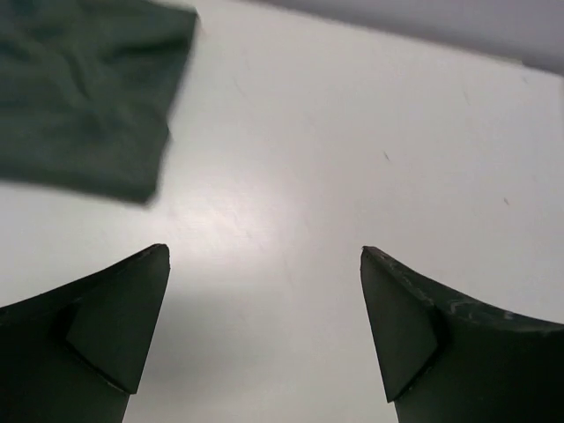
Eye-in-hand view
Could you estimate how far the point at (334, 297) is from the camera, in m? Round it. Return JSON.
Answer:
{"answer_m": 0.38}
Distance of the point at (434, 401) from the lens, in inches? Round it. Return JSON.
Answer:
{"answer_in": 3}
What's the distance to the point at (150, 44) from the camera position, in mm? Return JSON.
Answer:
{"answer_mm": 334}
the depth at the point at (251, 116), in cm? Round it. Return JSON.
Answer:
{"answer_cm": 38}
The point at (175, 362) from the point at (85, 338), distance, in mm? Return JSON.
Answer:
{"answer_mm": 262}
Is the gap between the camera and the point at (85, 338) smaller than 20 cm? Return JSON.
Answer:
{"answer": true}
